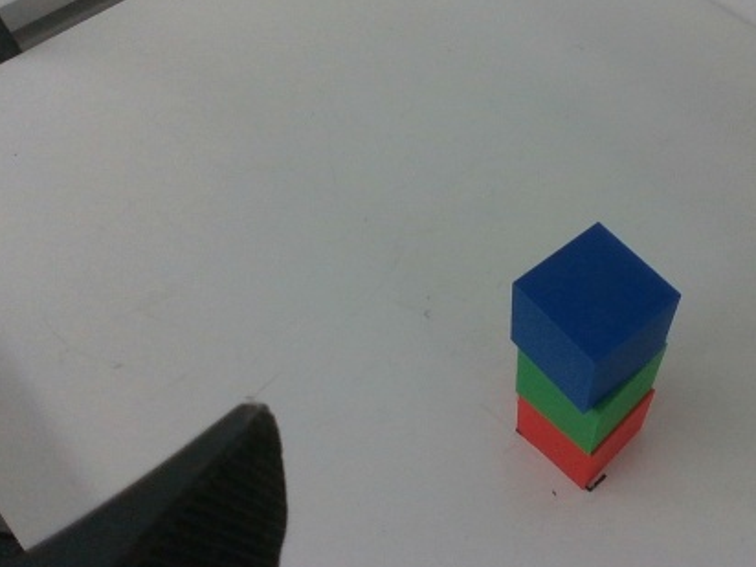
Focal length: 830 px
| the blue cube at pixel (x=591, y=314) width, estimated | 0.07 m |
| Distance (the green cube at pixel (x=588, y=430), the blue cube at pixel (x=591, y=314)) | 0.08 m |
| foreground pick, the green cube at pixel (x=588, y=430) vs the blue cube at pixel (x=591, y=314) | The blue cube |
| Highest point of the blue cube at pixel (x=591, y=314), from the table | 0.15 m |
